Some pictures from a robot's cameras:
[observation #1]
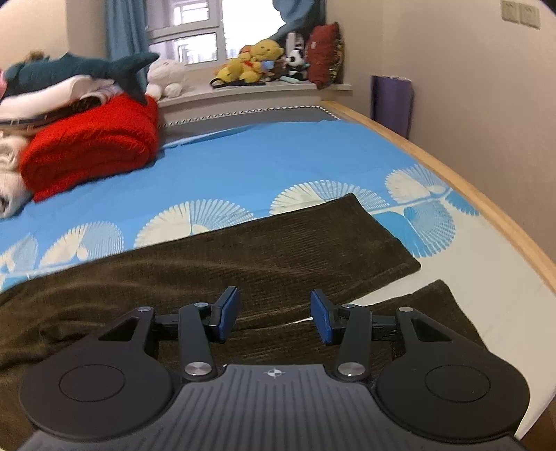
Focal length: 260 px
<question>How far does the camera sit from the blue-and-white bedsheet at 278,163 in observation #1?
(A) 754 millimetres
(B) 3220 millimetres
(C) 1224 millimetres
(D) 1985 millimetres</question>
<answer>(A)</answer>
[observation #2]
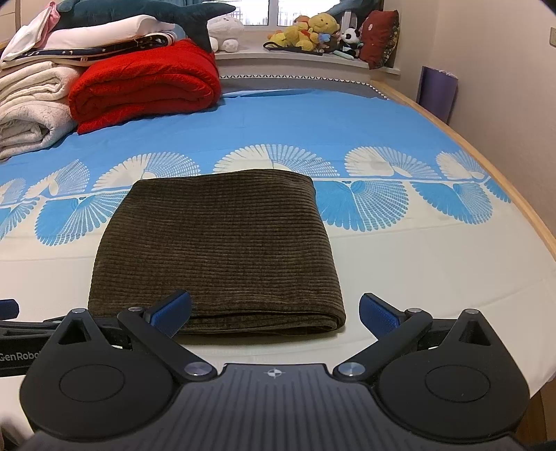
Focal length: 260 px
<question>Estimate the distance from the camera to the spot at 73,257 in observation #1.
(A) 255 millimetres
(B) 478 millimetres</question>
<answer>(B)</answer>
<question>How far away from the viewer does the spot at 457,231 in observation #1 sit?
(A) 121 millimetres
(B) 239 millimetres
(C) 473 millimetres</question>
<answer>(C)</answer>
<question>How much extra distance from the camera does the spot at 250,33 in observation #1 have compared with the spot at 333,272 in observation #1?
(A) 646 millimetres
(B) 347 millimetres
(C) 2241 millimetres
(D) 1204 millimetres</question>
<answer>(D)</answer>
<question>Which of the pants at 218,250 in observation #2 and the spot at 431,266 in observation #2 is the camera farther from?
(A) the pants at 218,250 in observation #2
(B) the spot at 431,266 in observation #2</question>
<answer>(B)</answer>
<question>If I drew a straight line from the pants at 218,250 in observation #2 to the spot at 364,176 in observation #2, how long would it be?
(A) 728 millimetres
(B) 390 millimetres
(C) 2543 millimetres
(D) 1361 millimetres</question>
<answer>(B)</answer>
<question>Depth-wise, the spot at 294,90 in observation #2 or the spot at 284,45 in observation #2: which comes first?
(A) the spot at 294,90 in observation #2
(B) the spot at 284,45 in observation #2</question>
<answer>(A)</answer>
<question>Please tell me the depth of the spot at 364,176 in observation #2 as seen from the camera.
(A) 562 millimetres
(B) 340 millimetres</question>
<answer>(A)</answer>
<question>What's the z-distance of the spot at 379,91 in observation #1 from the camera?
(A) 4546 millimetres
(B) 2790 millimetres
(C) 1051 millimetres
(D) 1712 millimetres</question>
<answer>(C)</answer>
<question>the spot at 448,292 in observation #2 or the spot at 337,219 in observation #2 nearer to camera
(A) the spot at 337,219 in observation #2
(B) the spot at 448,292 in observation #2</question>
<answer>(B)</answer>
